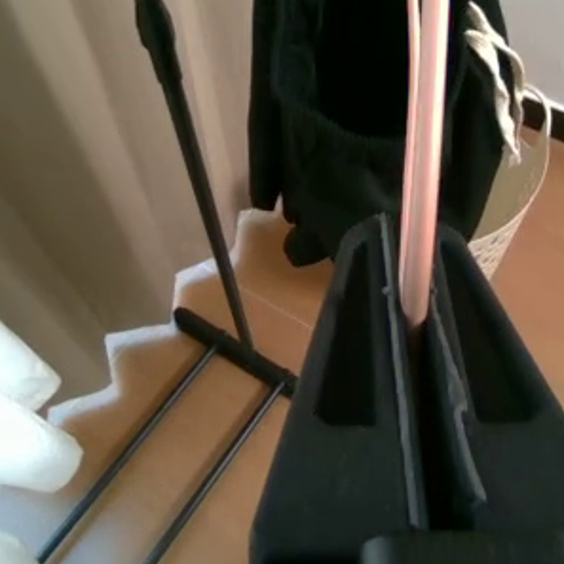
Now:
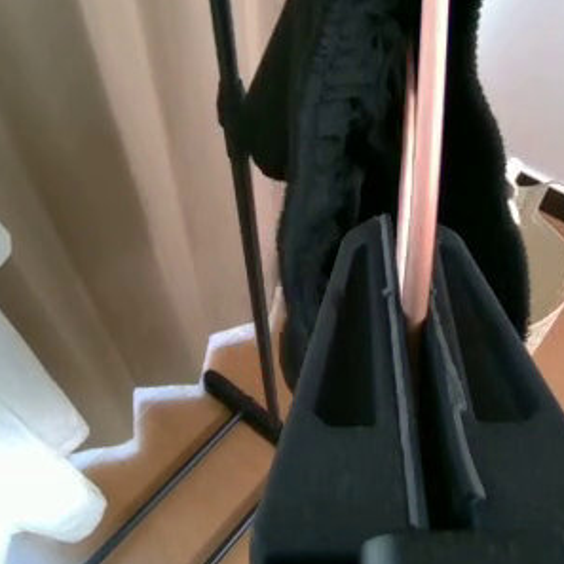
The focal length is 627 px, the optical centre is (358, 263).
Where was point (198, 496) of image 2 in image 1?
[181, 432]
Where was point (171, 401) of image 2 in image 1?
[144, 343]
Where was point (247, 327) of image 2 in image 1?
[210, 260]
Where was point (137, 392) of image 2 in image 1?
[108, 338]
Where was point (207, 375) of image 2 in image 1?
[178, 313]
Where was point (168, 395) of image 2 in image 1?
[139, 338]
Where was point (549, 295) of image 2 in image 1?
[512, 199]
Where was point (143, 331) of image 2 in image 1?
[103, 275]
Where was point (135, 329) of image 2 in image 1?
[94, 274]
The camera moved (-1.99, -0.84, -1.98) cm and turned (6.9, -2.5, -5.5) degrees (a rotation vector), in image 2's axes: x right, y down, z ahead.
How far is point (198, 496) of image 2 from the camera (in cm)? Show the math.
Same point in image 1: (181, 432)
Lens distortion: small
With the camera's turn undone = (181, 432) rotated by (-6.9, 2.5, 5.5) degrees = (184, 496)
Parallax in x = 184 - 198 = -14 px
Pixels from centre = 184 - 358 = -174 px
Depth = (focal length * move right - pixels from centre * move ahead) / parallax = (627 * (-1.99) - (-174) * (-1.98)) / (-14) = (-1247.73 - 344.52) / (-14) = -1592.25 / (-14) = 113.7 cm
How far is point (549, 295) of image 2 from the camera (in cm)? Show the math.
Same point in image 1: (512, 199)
Lens distortion: small
With the camera's turn undone = (512, 199) rotated by (-6.9, 2.5, 5.5) degrees = (543, 291)
Parallax in x = 543 - 549 = -6 px, too small to triangulate
Depth ~ 114.2 cm
